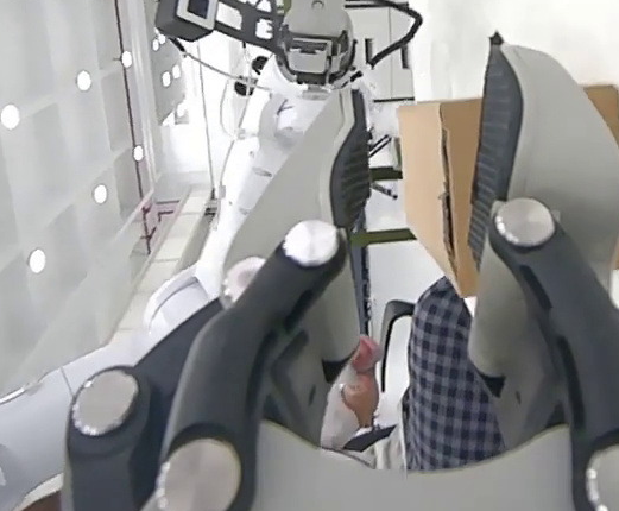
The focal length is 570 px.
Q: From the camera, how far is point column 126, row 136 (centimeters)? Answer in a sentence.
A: The distance from the camera to point column 126, row 136 is 696.0 centimeters.
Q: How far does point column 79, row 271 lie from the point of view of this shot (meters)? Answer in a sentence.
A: The estimated depth of point column 79, row 271 from the camera is 6.478 meters.
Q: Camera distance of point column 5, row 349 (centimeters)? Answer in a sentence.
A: Point column 5, row 349 is at a depth of 567.7 centimeters.
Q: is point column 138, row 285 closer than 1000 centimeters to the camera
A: Yes
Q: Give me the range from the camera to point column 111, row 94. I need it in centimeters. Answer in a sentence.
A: In this image, the depth of point column 111, row 94 is roughly 669.9 centimeters.
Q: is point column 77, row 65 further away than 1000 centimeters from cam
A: No
